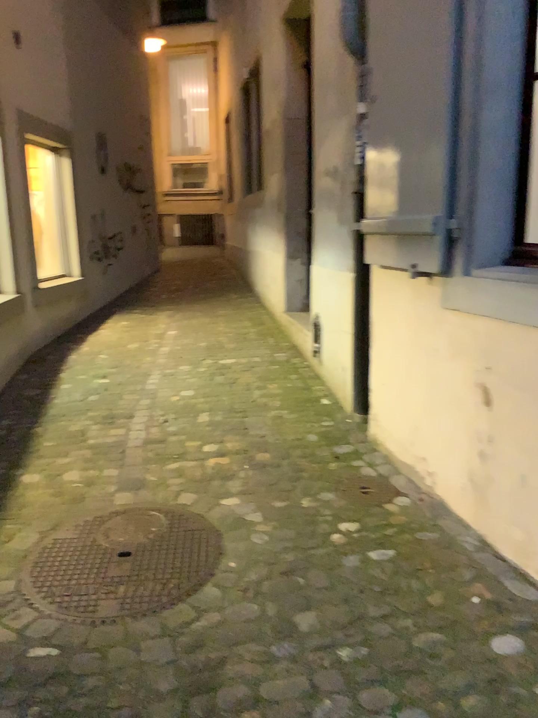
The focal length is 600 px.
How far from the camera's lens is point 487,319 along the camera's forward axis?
2096 mm

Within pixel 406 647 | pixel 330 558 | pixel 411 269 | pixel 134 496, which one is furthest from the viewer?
pixel 134 496

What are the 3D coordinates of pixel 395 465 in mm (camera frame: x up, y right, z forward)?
(-536, 596, 2791)

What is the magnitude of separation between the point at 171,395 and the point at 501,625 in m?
2.39

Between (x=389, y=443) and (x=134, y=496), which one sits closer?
(x=134, y=496)

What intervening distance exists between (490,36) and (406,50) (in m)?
0.37

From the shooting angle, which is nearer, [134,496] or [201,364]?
[134,496]

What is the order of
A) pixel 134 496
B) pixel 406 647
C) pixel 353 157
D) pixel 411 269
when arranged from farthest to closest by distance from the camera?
pixel 353 157 > pixel 134 496 > pixel 411 269 > pixel 406 647

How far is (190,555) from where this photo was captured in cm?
214

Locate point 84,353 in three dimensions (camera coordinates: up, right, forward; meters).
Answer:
(-0.02, -1.40, 4.52)

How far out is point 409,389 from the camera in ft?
8.65

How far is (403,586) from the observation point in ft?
6.38

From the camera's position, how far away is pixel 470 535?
2205 mm

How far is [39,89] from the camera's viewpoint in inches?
175

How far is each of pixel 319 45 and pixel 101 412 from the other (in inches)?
91.0

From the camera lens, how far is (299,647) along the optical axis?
1.70 metres

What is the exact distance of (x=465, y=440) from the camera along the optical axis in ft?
7.44

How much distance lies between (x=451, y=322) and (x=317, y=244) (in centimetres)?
149

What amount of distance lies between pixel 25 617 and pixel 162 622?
17.0 inches

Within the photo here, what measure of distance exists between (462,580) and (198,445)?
4.89 ft

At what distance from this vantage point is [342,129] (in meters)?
3.37

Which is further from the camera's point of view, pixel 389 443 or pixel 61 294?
pixel 61 294

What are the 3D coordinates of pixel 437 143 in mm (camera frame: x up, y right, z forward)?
(761, 620, 2182)
